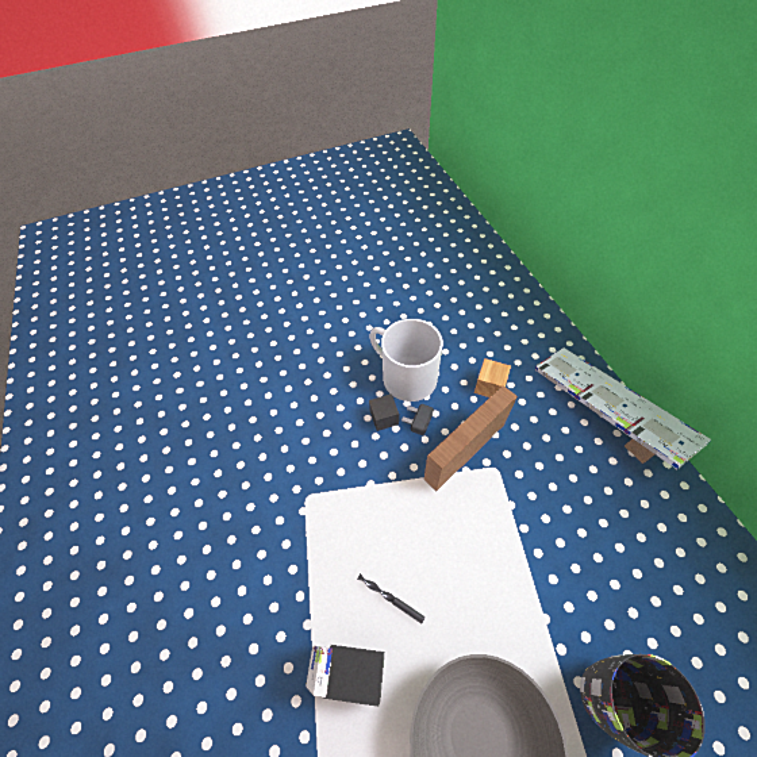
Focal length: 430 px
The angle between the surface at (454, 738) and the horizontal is 3°.
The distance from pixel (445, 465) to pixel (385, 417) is 138 mm.
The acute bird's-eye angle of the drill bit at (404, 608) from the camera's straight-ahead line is 55°.
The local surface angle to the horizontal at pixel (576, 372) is 14°.
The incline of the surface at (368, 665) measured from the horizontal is 0°.
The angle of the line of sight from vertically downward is 33°.
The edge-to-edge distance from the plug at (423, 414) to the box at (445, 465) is 49 mm.
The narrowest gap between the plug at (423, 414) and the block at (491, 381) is 79 mm.
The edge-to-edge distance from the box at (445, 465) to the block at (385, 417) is 90 mm.
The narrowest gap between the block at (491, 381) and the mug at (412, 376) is 63 mm.
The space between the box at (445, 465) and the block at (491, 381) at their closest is 32 mm.
